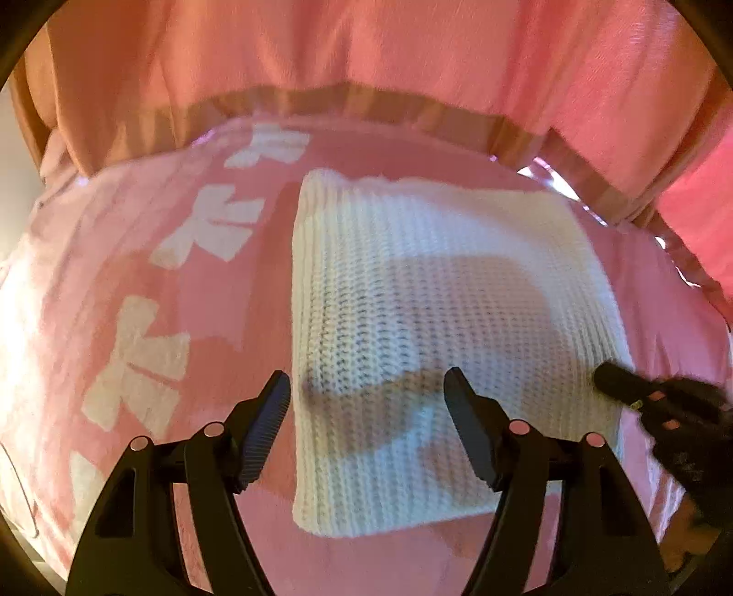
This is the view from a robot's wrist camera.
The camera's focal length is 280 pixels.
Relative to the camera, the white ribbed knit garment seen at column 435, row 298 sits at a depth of 5.5 inches.
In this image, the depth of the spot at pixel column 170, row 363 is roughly 6.1 inches.
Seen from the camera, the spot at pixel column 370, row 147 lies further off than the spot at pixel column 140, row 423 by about 7.8 inches.
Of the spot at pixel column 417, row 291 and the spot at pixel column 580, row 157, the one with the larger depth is the spot at pixel column 580, row 157.
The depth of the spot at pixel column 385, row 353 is 4.8 inches.
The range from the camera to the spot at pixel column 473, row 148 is 14.6 inches.
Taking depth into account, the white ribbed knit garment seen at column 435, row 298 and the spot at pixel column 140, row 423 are 7.9 inches apart.
